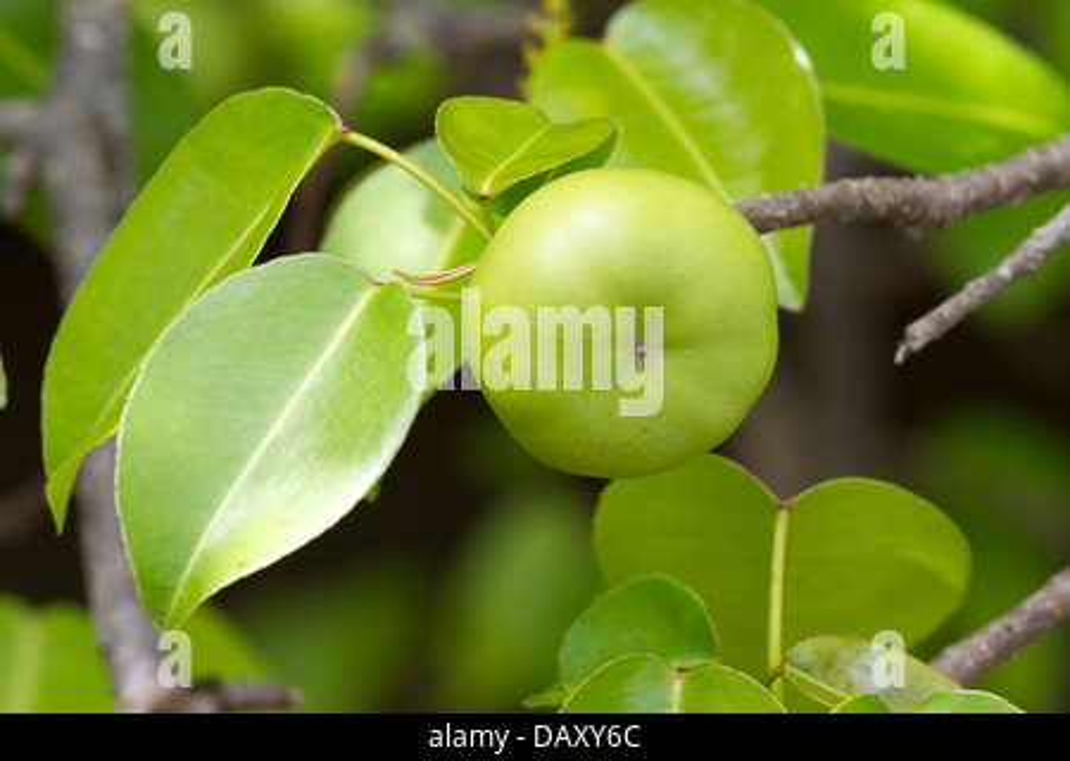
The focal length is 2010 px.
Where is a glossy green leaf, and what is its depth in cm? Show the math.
Position in the image: (172, 262)
Edges: (48, 495), (291, 96)
Apparent size = √((291 - 48)² + (495 - 96)²) = 467 px
Real size ≈ 6.3 cm
Depth = focal length × real size / apparent size = 2010 × 6.3 / 467 = 27.1 cm
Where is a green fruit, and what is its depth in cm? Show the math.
Position in the image: (652, 284)
Edges: (491, 405), (757, 236)
Apparent size = √((757 - 491)² + (405 - 236)²) = 315 px
Real size ≈ 3.8 cm
Depth = focal length × real size / apparent size = 2010 × 3.8 / 315 = 24.2 cm
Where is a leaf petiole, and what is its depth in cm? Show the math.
Position in the image: (417, 174)
Edges: (345, 127), (488, 229)
Apparent size = √((488 - 345)² + (229 - 127)²) = 176 px
Real size ≈ 2.3 cm
Depth = focal length × real size / apparent size = 2010 × 2.3 / 176 = 26.3 cm
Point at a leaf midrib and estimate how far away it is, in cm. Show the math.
Position in the image: (269, 443)
Edges: (167, 621), (374, 288)
Apparent size = √((374 - 167)² + (621 - 288)²) = 392 px
Real size ≈ 4.9 cm
Depth = focal length × real size / apparent size = 2010 × 4.9 / 392 = 25.1 cm
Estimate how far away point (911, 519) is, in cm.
30.4
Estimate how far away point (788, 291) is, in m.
0.308
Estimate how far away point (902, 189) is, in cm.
28.8
